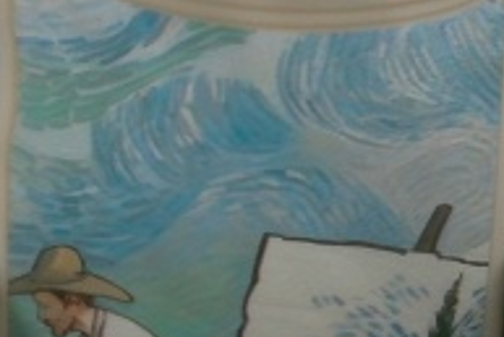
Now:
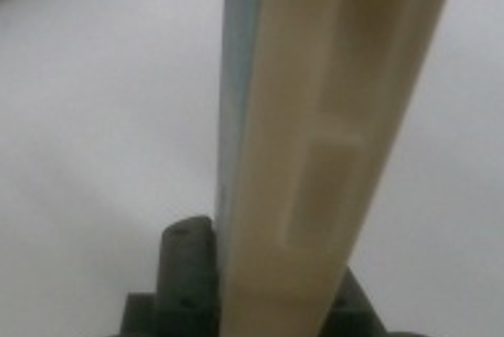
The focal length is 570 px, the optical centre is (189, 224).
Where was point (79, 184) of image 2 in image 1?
hidden
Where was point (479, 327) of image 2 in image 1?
out of view
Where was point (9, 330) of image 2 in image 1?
hidden
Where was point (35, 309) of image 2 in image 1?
hidden
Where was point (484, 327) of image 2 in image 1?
out of view
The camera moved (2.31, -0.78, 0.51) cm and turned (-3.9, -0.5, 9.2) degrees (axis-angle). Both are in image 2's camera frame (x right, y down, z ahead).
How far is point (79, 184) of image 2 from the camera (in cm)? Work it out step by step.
Match in image 1: hidden, so can't triangulate
Depth by eye ~ 22.4 cm
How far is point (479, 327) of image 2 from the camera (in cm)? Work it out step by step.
Match in image 1: out of view, so can't triangulate
Depth by eye ~ 17.4 cm
